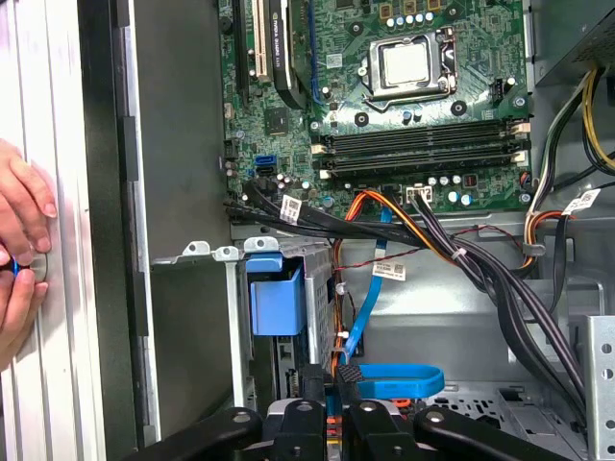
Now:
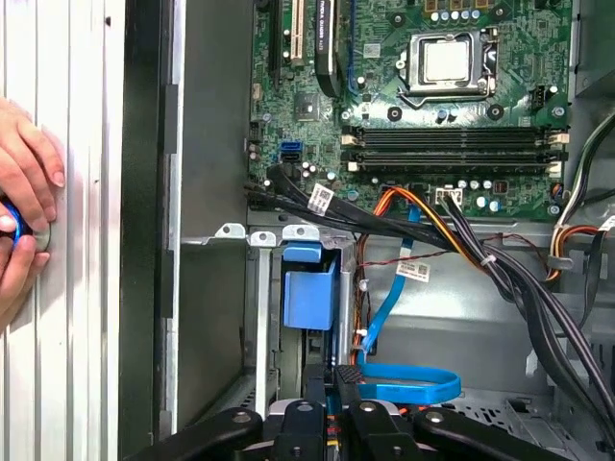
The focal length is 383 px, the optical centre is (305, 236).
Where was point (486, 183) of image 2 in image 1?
[455, 178]
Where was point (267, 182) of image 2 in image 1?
[245, 197]
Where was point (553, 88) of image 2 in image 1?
[511, 80]
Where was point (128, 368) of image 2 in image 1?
[110, 387]
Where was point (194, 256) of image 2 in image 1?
[175, 276]
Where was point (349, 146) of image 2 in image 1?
[319, 155]
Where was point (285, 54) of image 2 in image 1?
[251, 72]
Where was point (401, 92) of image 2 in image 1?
[365, 98]
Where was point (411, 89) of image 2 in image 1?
[375, 94]
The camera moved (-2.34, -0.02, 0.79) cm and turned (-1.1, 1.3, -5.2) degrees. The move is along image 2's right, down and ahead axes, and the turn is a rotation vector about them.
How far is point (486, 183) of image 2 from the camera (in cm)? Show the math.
Same point in image 1: (455, 178)
Lens distortion: small
Corrected for the turn = (455, 178) rotated by (1.1, -1.3, 5.2) degrees = (450, 184)
Disparity in x = 450 - 486 = -36 px
Pixels from centre = 450 - 305 = 145 px
Depth = (focal length × move right - pixels from centre × move ahead) / disparity = (383 × (-2.34) - 145 × 0.79) / (-36) = (-896.22 - 114.55) / (-36) = -1010.77 / (-36) = 28.1 cm
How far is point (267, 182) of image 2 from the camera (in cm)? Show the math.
Same point in image 1: (245, 197)
Lens distortion: small
Corrected for the turn = (245, 197) rotated by (1.1, -1.3, 5.2) degrees = (240, 184)
Disparity in x = 240 - 267 = -27 px
Pixels from centre = 240 - 305 = -65 px
Depth = (focal length × move right - pixels from centre × move ahead) / disparity = (383 × (-2.34) - (-65) × 0.79) / (-27) = (-896.22 - (-51.35)) / (-27) = -844.87 / (-27) = 31.3 cm
